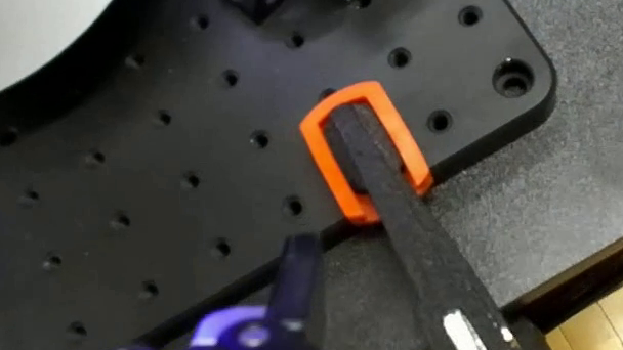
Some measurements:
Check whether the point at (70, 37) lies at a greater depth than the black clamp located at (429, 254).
yes

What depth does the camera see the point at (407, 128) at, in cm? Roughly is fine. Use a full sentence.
From the viewpoint of this photo, the point at (407, 128) is 21 centimeters away.

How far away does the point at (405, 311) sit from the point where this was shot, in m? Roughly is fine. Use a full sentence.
The point at (405, 311) sits 0.22 meters from the camera.

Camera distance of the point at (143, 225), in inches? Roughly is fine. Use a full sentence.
From the viewpoint of this photo, the point at (143, 225) is 10 inches away.

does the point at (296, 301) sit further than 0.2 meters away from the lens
no

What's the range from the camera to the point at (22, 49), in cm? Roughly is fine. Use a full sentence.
Along the camera's viewing axis, the point at (22, 49) is 23 centimeters out.

